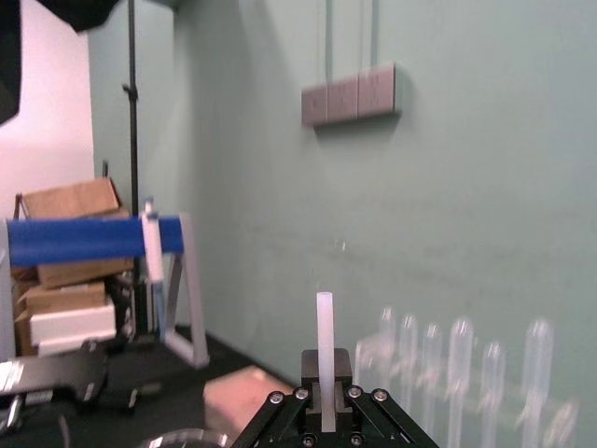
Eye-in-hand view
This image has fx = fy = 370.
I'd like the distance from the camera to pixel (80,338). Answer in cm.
152.8
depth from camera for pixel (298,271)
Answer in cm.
99.4
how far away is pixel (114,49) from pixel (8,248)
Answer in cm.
190.8
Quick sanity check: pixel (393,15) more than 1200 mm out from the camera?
no
